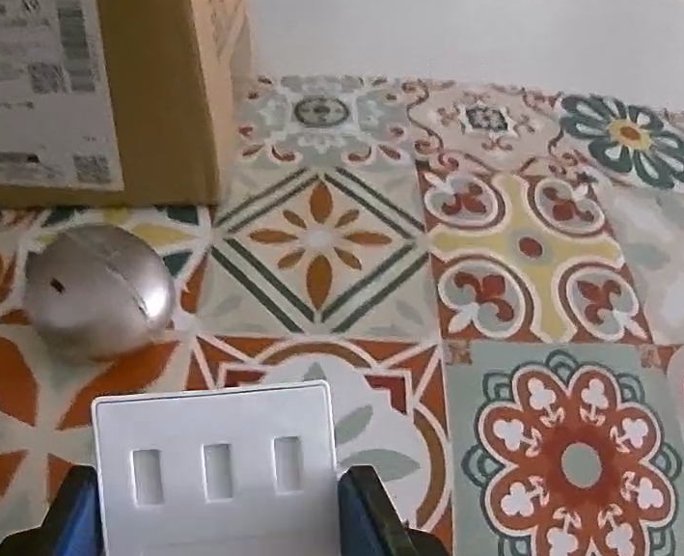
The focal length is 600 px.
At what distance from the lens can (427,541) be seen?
9.1 cm

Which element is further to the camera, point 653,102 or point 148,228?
point 653,102

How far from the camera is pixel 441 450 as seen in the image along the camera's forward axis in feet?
0.605

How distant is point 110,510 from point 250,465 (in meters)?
0.028

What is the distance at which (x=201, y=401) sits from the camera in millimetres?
110

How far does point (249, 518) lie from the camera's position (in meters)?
0.107

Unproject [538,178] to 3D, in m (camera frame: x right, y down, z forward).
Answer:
(0.099, -0.050, 0.283)

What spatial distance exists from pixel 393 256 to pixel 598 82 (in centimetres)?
23.3

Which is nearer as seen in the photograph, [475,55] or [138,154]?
[138,154]

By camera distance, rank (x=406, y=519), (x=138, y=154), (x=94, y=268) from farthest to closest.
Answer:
(x=138, y=154), (x=94, y=268), (x=406, y=519)

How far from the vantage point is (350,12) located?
0.418 m

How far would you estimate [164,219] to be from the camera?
0.831 ft

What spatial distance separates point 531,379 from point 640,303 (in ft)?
0.230

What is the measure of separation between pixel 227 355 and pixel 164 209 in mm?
87

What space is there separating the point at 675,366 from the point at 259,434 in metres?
0.180

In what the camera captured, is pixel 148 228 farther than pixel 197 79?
Yes

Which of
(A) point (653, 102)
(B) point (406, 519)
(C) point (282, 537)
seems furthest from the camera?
(A) point (653, 102)

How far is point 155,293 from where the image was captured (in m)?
0.194

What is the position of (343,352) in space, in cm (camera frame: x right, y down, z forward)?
(0.1, 2.6, 20.9)

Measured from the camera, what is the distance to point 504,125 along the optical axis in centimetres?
31.4

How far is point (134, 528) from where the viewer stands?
0.329 ft

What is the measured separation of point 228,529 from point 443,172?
0.700ft

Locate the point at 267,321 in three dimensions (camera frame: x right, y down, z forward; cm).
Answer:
(-2.7, 1.6, 21.7)
